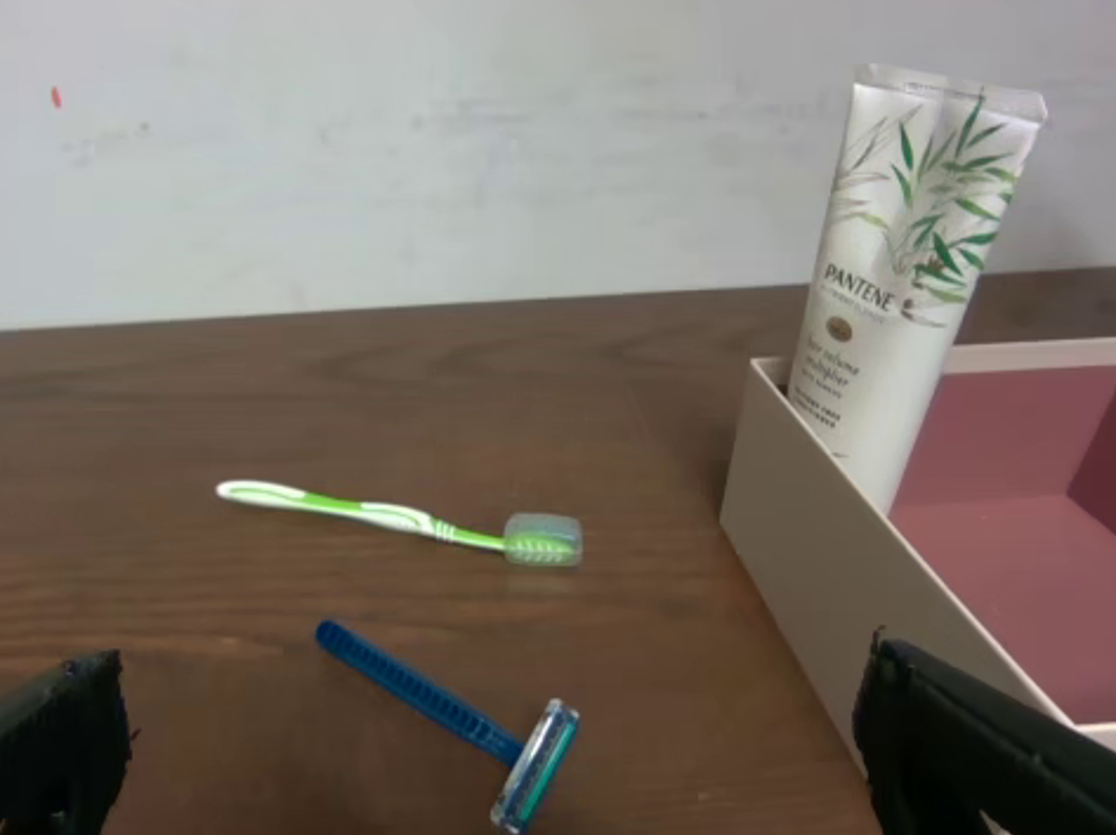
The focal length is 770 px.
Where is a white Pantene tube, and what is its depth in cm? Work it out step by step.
Location: (940, 130)
Edge pixels: (816, 433), (957, 80)
Size in the image = sqrt((957 - 816)**2 + (433 - 80)**2) = 380 px
True size ~ 13.0 cm
Depth = focal length * true size / size in the image = 770 * 13.0 / 380 = 26.3 cm
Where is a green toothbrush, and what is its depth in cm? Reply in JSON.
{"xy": [543, 538], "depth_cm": 35.5}
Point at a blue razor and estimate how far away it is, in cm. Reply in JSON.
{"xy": [532, 758], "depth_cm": 25.8}
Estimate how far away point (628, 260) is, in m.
0.62
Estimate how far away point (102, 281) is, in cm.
57.6
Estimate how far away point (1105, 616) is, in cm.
32.6
